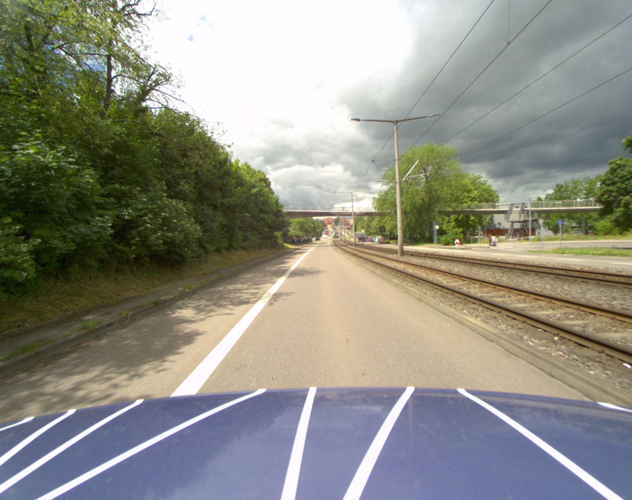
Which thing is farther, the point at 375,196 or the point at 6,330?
the point at 375,196

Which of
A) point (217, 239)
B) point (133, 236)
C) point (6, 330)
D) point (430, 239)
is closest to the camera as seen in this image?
point (6, 330)

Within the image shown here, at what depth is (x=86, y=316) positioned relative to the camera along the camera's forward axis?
657 cm

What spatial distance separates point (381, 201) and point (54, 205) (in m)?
48.4

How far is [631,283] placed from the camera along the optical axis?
27.3 feet

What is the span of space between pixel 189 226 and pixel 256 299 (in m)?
5.27

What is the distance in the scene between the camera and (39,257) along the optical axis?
5995mm

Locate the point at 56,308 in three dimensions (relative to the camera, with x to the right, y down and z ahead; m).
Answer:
(-5.72, 1.29, 6.35)

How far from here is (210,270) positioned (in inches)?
580

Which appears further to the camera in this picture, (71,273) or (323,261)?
(323,261)

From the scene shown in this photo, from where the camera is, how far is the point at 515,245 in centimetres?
3801

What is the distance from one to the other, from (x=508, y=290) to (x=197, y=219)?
45.4 feet

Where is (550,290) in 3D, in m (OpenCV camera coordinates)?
(6.21, 1.08, 7.74)

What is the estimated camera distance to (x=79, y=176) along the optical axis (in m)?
7.51

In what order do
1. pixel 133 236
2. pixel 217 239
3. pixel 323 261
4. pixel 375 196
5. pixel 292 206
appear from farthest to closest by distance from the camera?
pixel 292 206 → pixel 375 196 → pixel 323 261 → pixel 217 239 → pixel 133 236

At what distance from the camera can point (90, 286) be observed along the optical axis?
25.9ft

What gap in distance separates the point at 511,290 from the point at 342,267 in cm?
927

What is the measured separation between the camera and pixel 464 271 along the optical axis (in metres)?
12.2

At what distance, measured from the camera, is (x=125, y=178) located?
9208 mm

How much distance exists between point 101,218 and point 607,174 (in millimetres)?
37037

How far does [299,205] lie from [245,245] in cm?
3761

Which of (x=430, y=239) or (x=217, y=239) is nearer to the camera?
(x=217, y=239)

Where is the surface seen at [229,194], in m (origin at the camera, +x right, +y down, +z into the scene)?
(-6.17, -3.96, 20.47)
